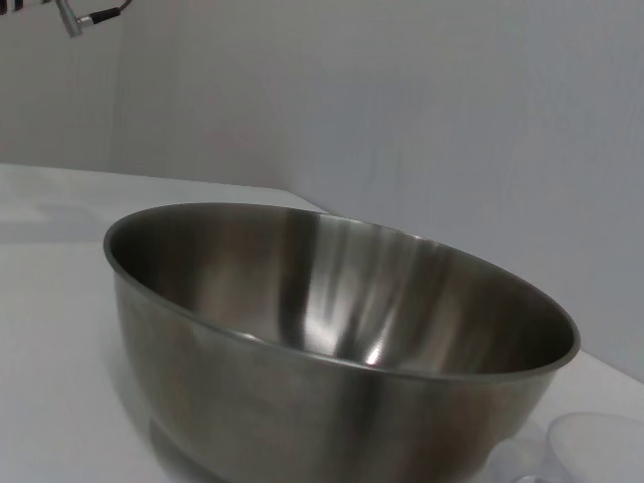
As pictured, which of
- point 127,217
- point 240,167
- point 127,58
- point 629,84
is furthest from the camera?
point 127,58

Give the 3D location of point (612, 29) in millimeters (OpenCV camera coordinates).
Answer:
(242, -182, 525)

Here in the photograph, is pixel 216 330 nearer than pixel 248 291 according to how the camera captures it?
Yes

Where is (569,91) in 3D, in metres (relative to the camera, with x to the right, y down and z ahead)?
(0.218, -0.138, 0.558)

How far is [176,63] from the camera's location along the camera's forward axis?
139.2cm

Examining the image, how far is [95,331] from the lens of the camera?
0.385m

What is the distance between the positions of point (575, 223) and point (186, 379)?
0.432 m

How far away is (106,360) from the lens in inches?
13.90

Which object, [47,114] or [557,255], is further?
[47,114]

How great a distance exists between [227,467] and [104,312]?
21.2cm

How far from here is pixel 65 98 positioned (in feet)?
5.683

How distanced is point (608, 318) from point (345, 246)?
263 millimetres

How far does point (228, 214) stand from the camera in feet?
1.242

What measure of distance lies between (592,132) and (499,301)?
0.868 ft

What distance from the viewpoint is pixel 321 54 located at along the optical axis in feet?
2.949

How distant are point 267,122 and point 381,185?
336mm

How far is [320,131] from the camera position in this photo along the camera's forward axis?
896mm

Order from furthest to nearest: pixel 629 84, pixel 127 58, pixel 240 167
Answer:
pixel 127 58 > pixel 240 167 > pixel 629 84

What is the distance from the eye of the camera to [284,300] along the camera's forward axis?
398 mm

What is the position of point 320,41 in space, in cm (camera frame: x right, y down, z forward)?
(-1.2, -29.7, 90.2)

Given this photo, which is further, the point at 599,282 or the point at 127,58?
the point at 127,58

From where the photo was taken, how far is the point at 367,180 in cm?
79.9

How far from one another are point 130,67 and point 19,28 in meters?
0.293
